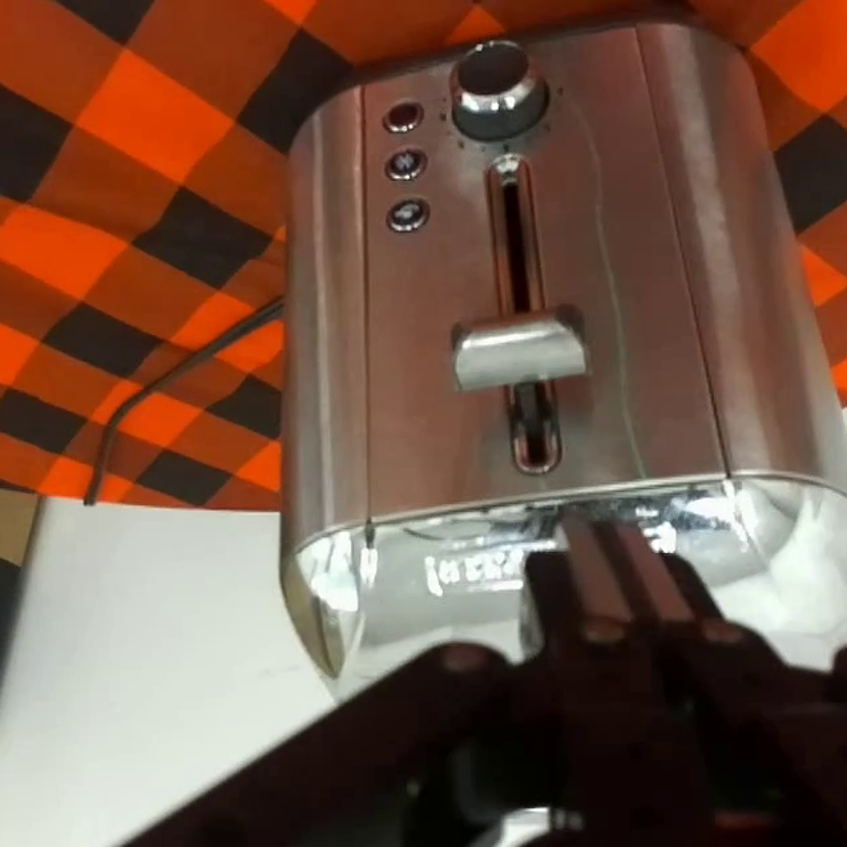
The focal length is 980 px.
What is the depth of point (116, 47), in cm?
30.6
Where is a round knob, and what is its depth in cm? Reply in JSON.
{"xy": [497, 81], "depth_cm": 26.4}
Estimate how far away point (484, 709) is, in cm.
11.4
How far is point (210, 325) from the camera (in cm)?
41.5
